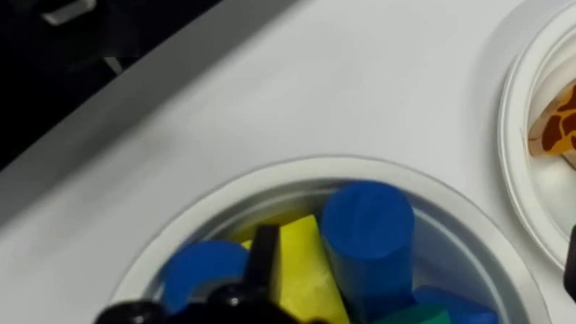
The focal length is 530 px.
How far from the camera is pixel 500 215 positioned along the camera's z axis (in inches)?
9.52

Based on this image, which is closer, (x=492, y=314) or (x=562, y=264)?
(x=492, y=314)

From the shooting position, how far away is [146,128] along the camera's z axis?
23.0cm

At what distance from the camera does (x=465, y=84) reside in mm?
249

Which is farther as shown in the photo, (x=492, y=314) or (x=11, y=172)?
(x=11, y=172)

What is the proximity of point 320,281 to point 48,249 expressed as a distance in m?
0.113

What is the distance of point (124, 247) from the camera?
223 mm

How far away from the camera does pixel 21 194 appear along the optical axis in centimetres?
22.0

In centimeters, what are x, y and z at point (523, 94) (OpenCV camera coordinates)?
(10.8, -3.1, 23.8)

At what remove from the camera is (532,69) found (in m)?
0.240

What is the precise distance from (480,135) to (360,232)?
0.362ft

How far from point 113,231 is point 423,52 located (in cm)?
15.9

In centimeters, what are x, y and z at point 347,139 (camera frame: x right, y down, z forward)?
(2.7, -1.0, 23.9)

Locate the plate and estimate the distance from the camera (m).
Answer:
[557, 204], 0.247 m

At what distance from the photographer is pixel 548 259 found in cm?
24.1

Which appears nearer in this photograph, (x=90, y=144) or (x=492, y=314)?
(x=492, y=314)

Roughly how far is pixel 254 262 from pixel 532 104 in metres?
0.179

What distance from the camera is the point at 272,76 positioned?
23.9cm
